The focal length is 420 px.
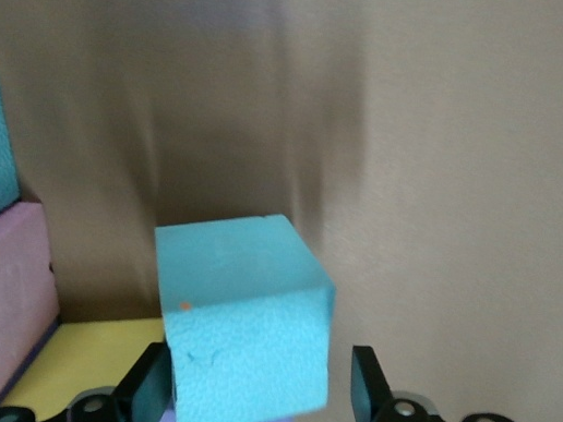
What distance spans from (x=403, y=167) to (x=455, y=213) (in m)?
0.04

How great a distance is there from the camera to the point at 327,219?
19.8 cm

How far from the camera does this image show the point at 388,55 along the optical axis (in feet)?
0.55

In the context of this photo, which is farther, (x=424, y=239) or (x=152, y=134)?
(x=424, y=239)

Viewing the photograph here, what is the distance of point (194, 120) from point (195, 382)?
10.3 cm

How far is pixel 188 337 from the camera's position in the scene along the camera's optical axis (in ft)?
0.44

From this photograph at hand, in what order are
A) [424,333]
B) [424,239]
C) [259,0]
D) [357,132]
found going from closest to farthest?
[259,0] < [357,132] < [424,239] < [424,333]

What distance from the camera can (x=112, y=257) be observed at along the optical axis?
0.21 meters

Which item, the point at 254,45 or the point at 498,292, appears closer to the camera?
the point at 254,45

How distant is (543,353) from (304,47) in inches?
8.21

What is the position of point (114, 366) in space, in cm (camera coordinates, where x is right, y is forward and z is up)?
(-7.6, 19.1, -7.1)

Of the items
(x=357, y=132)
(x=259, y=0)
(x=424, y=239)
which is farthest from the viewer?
(x=424, y=239)

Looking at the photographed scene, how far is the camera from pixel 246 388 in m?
0.15

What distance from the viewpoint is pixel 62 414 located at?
115 millimetres

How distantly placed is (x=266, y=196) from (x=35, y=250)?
10.8 centimetres

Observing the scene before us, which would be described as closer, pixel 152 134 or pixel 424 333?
pixel 152 134

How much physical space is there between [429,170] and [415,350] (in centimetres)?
10.4

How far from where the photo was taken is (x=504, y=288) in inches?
8.39

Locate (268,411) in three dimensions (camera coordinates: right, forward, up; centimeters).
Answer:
(-0.5, 15.3, -7.3)

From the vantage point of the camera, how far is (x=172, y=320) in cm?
13.1

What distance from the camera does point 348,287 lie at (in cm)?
21.3

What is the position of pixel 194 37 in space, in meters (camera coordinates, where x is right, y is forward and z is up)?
(-0.034, 0.167, 0.068)

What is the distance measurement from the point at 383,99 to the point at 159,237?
10.9 cm
